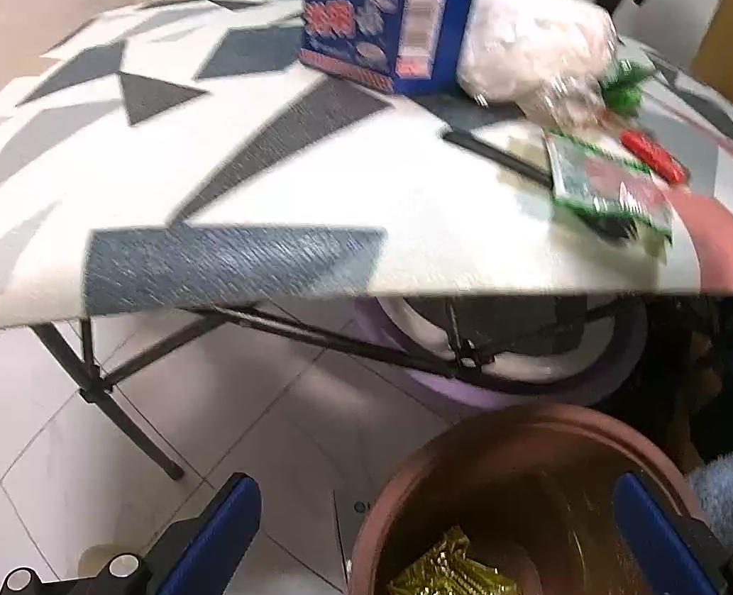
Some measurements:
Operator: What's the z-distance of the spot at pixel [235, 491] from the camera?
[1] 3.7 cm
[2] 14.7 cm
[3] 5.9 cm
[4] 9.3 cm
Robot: 4
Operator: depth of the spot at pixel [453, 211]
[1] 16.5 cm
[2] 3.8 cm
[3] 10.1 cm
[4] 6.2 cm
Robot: 1
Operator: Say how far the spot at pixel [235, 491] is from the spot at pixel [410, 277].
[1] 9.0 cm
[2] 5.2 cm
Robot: 1
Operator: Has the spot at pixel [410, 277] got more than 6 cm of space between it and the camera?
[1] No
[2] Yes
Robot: 2
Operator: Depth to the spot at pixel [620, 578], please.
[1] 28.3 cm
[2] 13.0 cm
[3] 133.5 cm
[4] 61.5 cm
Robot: 1
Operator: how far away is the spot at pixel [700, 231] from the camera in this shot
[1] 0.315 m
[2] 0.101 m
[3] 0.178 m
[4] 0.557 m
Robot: 3
